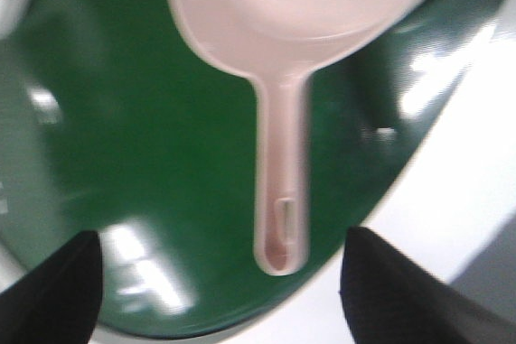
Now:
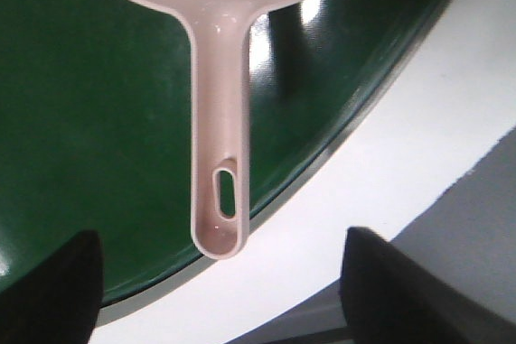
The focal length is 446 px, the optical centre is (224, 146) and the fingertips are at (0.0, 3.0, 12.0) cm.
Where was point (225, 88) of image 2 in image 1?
[289, 133]
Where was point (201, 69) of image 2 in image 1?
[271, 119]
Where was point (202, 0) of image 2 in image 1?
[275, 64]
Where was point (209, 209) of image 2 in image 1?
[277, 232]
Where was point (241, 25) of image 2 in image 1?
[299, 82]
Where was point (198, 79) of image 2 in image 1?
[269, 127]
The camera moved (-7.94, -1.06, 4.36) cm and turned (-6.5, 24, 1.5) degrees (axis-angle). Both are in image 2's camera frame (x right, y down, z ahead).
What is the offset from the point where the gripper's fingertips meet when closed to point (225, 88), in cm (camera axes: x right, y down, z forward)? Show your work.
Match in image 1: (289, 133)
Lens distortion: small
Corrected for the turn = (289, 133) rotated by (6.5, -24, -1.5) degrees = (97, 81)
Shift in x = 97 - 225 = -128 px
Pixels from centre = 97 - 224 = -127 px
Depth = (focal length * move right - pixels from centre * move ahead) / shift = (446 * (-7.94) - (-127) * 4.36) / (-128) = (-3541.24 - (-553.72)) / (-128) = -2987.52 / (-128) = 23.3 cm
Right of the camera = (x - centre x) * depth / focal length = (225 - 224) * 23.3 / 446 = 0.1 cm
Down from the camera = (y - centre y) * depth / focal length = (88 - 146) * 23.3 / 446 = -3.0 cm
Offset = (right, down, depth) - fingertips = (0.1, -3.0, 23.3) - (0.0, 3.0, 12.0) = (0.1, -6.0, 11.3) cm
Between the fingers? no
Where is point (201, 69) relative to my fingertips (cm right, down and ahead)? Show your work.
Match in image 1: (271, 119)
Lens distortion: small
Corrected for the turn = (271, 119) rotated by (6.5, -24, -1.5) degrees = (77, 66)
Shift in x = 77 - 201 = -124 px
Pixels from centre = 77 - 224 = -147 px
Depth = (focal length * move right - pixels from centre * move ahead) / shift = (446 * (-7.94) - (-147) * 4.36) / (-124) = (-3541.24 - (-640.92)) / (-124) = -2900.32 / (-124) = 23.4 cm
Right of the camera = (x - centre x) * depth / focal length = (201 - 224) * 23.4 / 446 = -1.2 cm
Down from the camera = (y - centre y) * depth / focal length = (69 - 146) * 23.4 / 446 = -4.0 cm
Offset = (right, down, depth) - fingertips = (-1.2, -4.0, 23.4) - (0.0, 3.0, 12.0) = (-1.2, -7.0, 11.4) cm
Between the fingers? no
